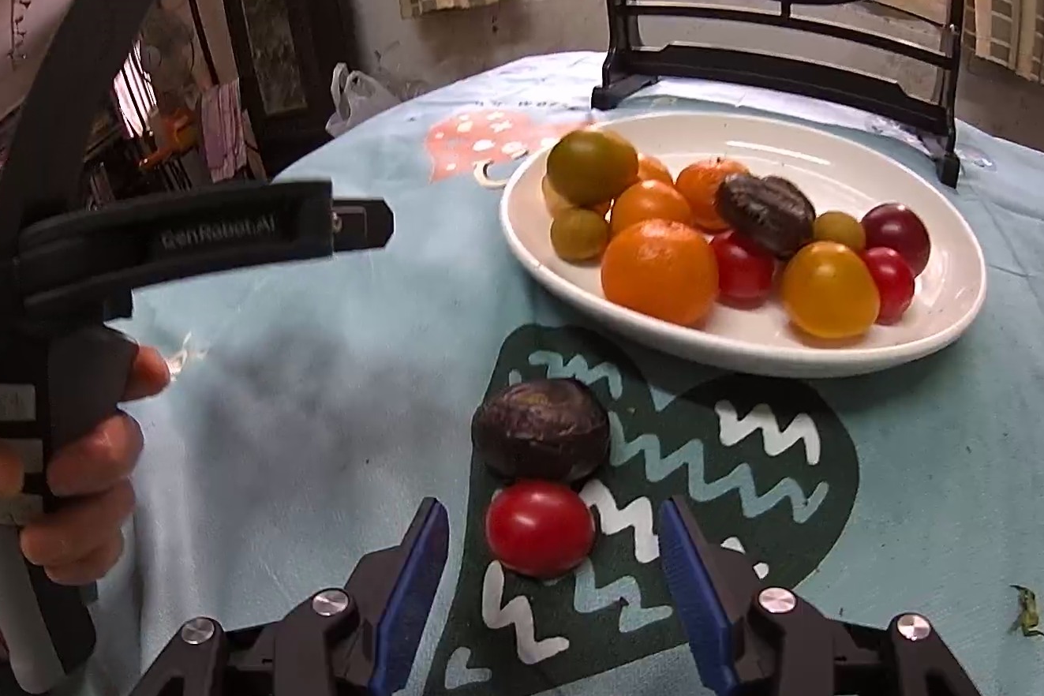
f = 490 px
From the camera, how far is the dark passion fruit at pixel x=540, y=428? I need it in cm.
14 cm
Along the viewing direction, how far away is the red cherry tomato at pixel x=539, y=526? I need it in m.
0.13 m
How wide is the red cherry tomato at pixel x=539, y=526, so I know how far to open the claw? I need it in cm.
3 cm
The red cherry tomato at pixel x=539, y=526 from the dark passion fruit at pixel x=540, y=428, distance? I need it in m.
0.03 m
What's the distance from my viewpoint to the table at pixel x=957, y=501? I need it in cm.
13 cm
